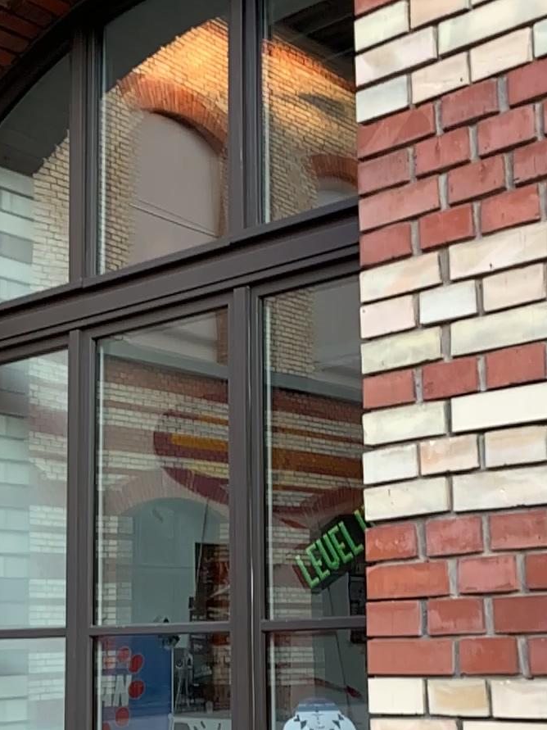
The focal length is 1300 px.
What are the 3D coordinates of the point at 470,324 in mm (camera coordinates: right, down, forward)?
(346, -70, 2299)

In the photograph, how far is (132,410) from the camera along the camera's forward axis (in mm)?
4928

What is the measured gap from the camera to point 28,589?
3.97 m

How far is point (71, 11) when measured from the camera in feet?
11.5

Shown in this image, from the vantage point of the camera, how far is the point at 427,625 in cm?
226

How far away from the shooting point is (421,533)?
7.54 ft

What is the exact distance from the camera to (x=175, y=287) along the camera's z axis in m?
3.17

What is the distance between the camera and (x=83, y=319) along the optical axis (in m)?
3.41

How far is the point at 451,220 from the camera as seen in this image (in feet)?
7.75

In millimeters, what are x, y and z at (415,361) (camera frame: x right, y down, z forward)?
(257, -5, 2367)

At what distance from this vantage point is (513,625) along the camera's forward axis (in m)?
2.15
